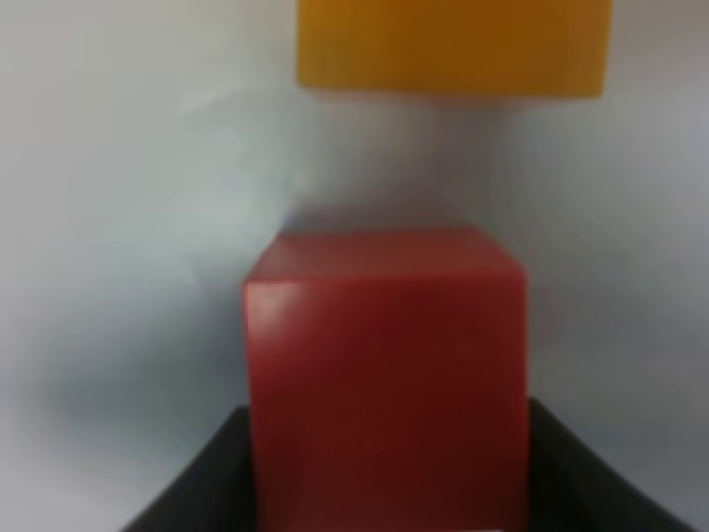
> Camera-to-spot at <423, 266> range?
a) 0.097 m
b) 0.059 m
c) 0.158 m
a)
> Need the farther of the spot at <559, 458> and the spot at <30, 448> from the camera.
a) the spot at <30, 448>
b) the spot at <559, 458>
a)
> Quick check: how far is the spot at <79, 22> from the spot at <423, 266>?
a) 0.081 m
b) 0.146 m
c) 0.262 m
a)
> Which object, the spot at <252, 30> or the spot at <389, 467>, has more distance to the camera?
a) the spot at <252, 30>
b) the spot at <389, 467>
a)
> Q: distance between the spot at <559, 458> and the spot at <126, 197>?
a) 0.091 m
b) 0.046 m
a)
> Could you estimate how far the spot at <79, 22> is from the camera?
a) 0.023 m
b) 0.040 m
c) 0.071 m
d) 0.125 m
d)
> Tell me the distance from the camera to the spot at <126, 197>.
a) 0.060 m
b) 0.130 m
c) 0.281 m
b)
